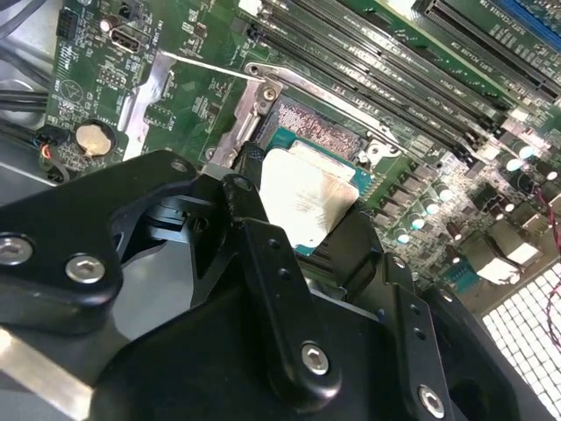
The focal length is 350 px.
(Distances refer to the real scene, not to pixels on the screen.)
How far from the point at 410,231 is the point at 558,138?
10.1 cm

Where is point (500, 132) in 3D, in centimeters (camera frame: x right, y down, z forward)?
(11.8, -4.1, 18.4)

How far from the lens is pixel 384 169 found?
0.216 metres

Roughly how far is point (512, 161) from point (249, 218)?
0.605 ft

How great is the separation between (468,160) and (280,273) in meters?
0.164

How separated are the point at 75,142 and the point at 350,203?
0.170 metres

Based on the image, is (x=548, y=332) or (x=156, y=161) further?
(x=548, y=332)

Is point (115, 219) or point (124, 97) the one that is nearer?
point (115, 219)

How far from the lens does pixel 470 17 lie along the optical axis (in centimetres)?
16.7

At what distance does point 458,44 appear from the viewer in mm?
170

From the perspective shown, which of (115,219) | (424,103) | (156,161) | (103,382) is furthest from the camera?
(424,103)

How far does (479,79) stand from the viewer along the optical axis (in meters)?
0.158

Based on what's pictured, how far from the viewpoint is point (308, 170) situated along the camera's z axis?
0.136 m

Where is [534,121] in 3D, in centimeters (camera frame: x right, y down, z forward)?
(14.6, -5.0, 19.7)

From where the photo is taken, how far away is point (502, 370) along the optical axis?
0.088 m

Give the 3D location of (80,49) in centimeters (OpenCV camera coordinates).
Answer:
(-10.4, -8.3, 17.9)

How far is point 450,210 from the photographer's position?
0.232m

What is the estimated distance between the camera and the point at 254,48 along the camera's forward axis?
178 mm

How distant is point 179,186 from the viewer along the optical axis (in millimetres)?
96

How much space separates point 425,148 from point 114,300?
7.64 inches

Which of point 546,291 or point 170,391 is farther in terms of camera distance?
point 546,291

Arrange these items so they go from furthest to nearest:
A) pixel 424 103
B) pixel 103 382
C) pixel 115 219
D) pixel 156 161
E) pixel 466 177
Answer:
pixel 466 177, pixel 424 103, pixel 156 161, pixel 115 219, pixel 103 382

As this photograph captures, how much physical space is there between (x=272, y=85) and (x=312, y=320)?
0.143 metres
